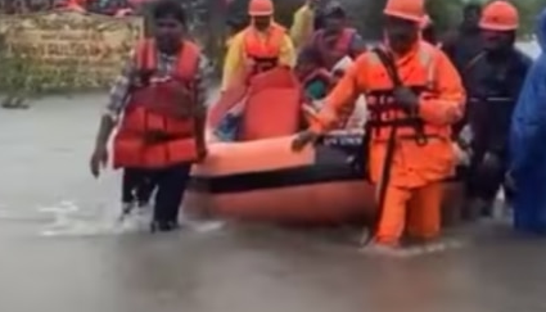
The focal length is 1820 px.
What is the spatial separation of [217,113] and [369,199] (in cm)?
248

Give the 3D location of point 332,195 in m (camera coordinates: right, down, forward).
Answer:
(0.35, 0.23, 10.65)

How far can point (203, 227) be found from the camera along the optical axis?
10913 mm

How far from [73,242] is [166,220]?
0.57 m

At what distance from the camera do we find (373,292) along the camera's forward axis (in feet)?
29.3

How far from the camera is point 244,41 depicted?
14.0 meters

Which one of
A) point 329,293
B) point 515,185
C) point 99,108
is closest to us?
point 329,293

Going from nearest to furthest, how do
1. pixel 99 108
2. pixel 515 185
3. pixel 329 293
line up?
pixel 329 293
pixel 515 185
pixel 99 108

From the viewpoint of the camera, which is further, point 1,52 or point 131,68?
point 1,52

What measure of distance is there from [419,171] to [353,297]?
123cm

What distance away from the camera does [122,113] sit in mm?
10245

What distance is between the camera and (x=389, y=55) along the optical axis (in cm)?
972

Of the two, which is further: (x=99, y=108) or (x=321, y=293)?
(x=99, y=108)

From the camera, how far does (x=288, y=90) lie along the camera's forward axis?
12.0m

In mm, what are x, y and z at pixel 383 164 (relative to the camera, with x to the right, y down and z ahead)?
(597, 49, 9858)

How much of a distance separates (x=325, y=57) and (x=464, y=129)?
2613 millimetres

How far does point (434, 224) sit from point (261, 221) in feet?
3.97

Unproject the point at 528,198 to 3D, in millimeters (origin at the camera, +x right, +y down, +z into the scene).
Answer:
(1510, 251, 10789)

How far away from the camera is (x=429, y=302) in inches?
344

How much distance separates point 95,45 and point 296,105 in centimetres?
1434

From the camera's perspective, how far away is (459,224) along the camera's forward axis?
36.4ft

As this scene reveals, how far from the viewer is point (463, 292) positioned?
29.7 ft

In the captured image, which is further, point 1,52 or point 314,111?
point 1,52
